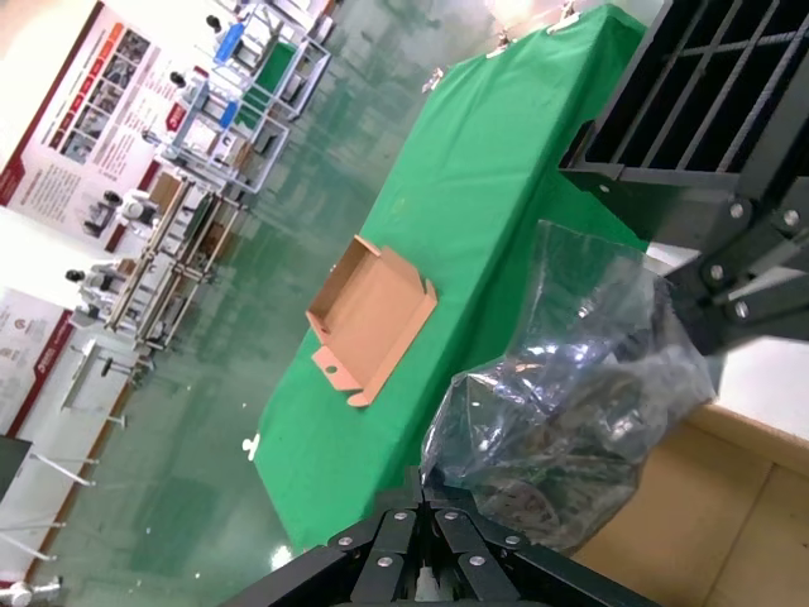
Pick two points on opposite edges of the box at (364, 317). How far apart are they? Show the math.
Real size ≈ 29.7 cm
Edges: (326, 375), (403, 259)
Size in pixels = √((403 - 326)² + (375 - 259)²) = 139 px
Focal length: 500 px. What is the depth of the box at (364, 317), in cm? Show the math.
Depth = focal length × real size / size in pixels = 500 × 29.7 / 139 = 106.8 cm
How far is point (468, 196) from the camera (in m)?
1.004
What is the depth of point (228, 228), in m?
6.795
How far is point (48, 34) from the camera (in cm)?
673.7
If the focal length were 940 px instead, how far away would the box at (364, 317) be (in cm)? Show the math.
Depth = focal length × real size / size in pixels = 940 × 29.7 / 139 = 200.8 cm
